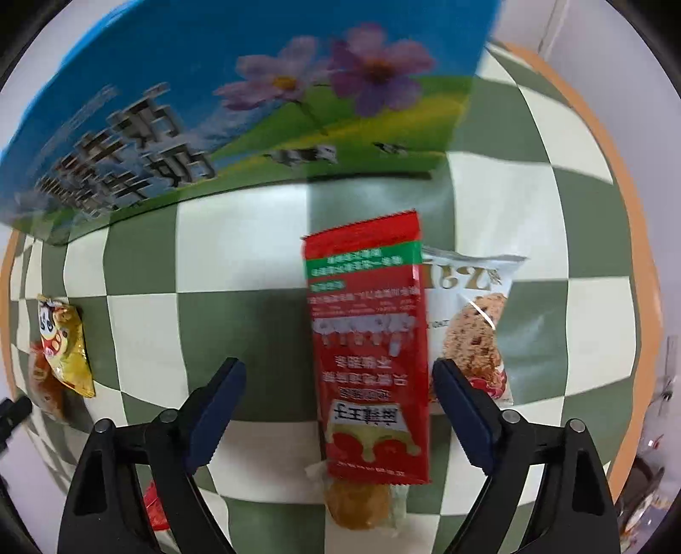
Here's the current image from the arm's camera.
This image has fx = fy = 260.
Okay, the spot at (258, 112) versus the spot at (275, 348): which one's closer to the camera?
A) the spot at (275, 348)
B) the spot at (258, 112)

B

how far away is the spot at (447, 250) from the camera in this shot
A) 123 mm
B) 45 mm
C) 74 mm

A

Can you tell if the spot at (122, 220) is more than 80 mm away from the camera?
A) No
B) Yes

B

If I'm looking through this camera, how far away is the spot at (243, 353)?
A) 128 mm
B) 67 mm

A

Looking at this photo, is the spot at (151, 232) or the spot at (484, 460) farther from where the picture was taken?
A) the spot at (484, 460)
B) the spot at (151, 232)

B

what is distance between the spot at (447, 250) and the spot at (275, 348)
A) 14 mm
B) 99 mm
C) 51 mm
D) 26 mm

B

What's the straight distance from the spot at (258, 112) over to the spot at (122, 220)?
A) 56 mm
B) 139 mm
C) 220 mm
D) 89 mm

B

